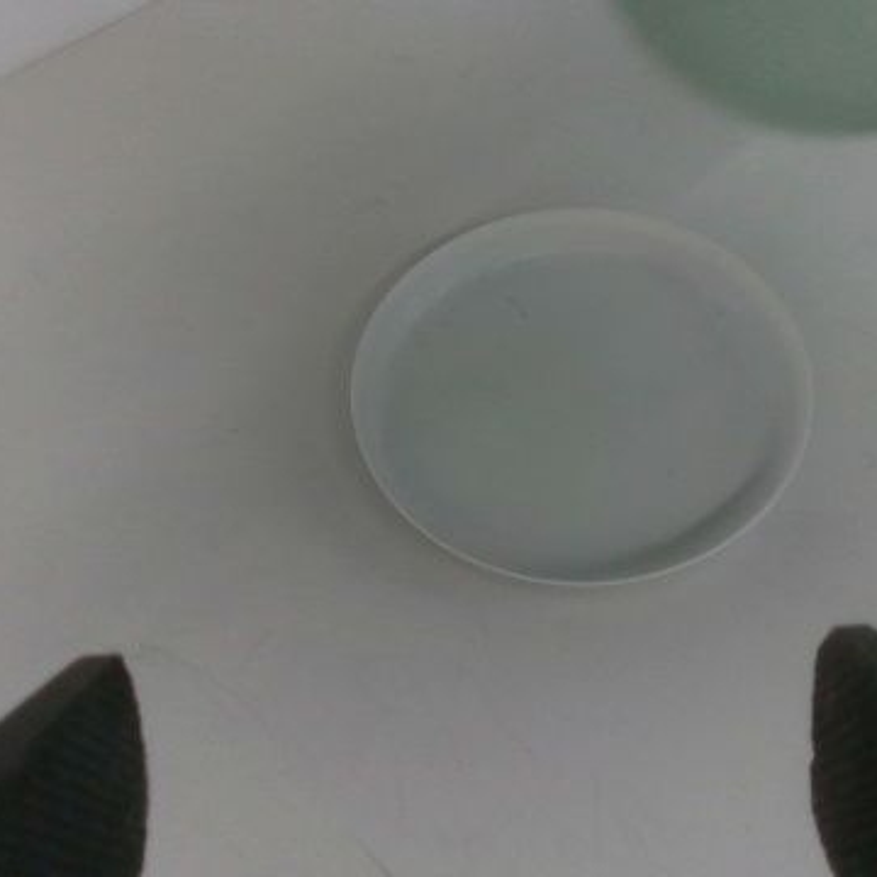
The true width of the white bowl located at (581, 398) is 0.190m.
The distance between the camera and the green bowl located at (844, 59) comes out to 0.384m.
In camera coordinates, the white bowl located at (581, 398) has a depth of 0.464m.
